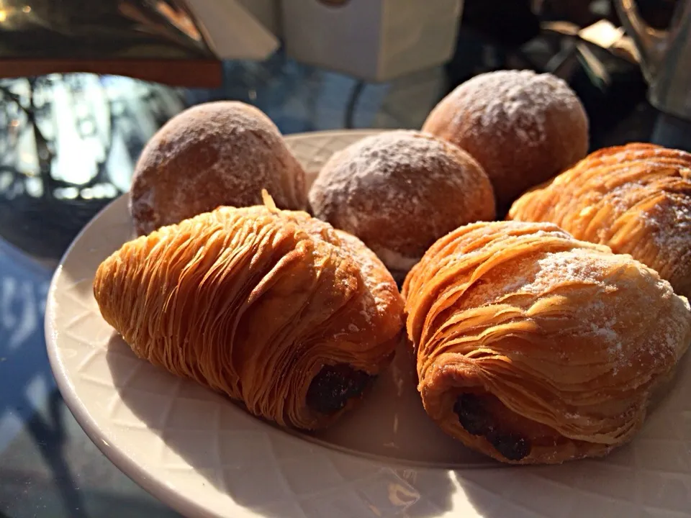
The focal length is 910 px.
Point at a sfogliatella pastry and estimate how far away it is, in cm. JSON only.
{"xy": [258, 309], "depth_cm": 25.5}
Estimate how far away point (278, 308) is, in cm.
25.3
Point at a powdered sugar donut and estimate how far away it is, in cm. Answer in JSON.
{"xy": [401, 194], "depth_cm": 30.8}
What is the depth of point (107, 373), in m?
0.268
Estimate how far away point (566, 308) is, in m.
0.241
